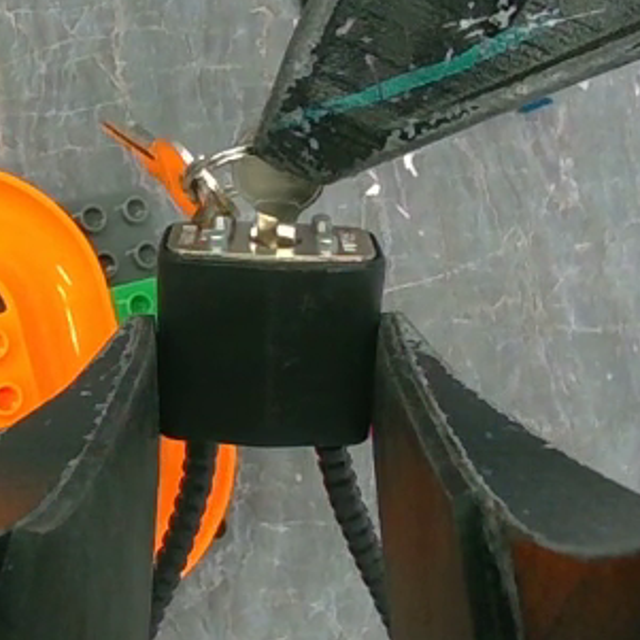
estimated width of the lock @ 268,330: 3 centimetres.
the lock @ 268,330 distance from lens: 13 centimetres.
